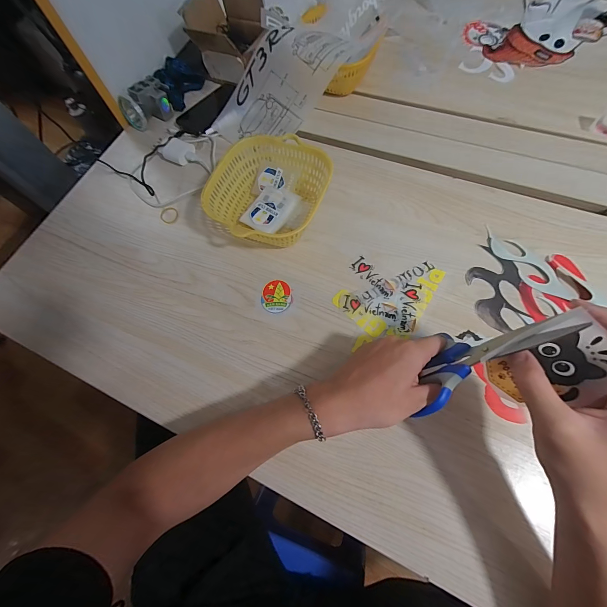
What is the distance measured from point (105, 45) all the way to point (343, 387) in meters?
0.723

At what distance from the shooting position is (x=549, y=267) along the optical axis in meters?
0.410

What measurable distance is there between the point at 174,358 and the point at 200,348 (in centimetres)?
3.6

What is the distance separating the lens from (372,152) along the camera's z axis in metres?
0.527

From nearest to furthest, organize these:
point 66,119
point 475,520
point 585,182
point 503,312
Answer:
1. point 475,520
2. point 503,312
3. point 585,182
4. point 66,119

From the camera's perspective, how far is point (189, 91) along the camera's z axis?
641 mm

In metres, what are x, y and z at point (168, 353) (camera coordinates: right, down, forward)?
(-0.181, 0.067, 0.399)

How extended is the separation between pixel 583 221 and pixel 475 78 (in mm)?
351

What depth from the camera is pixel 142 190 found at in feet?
1.787

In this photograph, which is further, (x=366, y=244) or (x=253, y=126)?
(x=253, y=126)

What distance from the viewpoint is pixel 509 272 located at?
0.415m

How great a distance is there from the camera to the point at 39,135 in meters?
1.557

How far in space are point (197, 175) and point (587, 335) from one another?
56.7 centimetres

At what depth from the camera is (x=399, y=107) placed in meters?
0.561

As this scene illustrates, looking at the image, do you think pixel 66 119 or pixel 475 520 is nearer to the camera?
pixel 475 520

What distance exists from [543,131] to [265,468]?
68.6cm

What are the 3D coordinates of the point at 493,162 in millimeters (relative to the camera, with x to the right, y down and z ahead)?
(311, -231, 489)

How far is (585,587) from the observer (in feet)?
0.745

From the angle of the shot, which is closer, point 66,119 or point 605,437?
point 605,437

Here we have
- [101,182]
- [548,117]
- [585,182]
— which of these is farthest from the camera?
[101,182]

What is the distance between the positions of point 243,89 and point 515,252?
54.6 centimetres

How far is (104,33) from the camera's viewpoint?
53.4 cm

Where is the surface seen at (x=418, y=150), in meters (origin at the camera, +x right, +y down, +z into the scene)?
(0.201, -0.266, 0.520)
